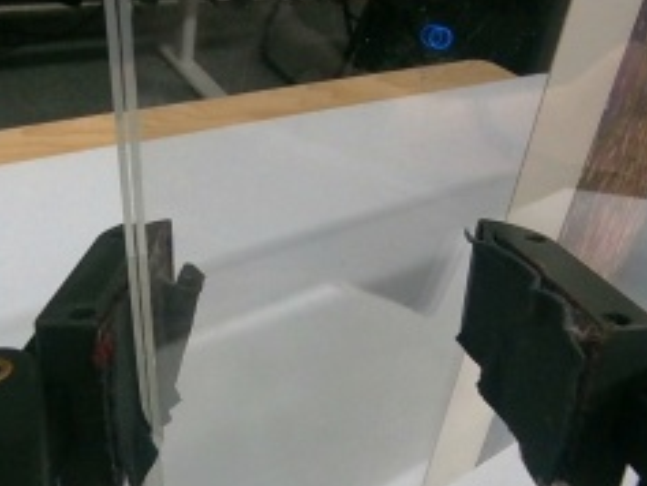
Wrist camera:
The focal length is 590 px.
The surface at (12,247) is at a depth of 0.263 meters.
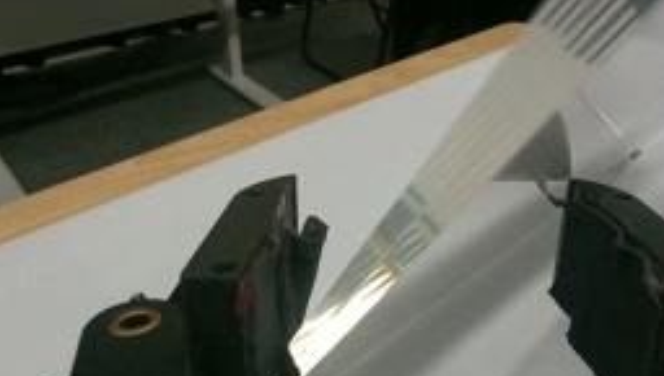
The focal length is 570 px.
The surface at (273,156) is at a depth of 0.377 meters.
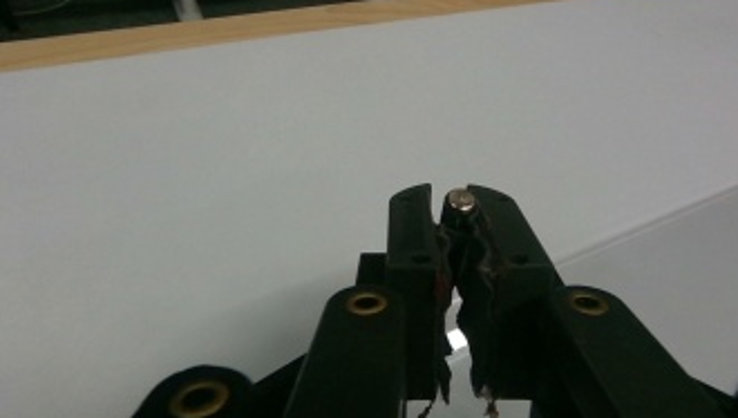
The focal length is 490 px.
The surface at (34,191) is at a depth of 0.177 meters.
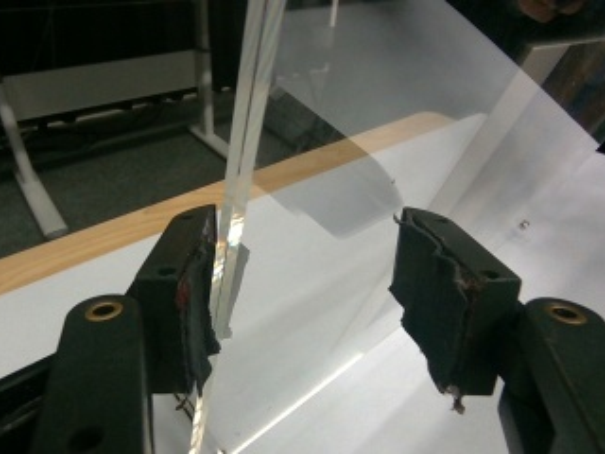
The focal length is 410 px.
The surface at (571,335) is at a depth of 0.065 meters.
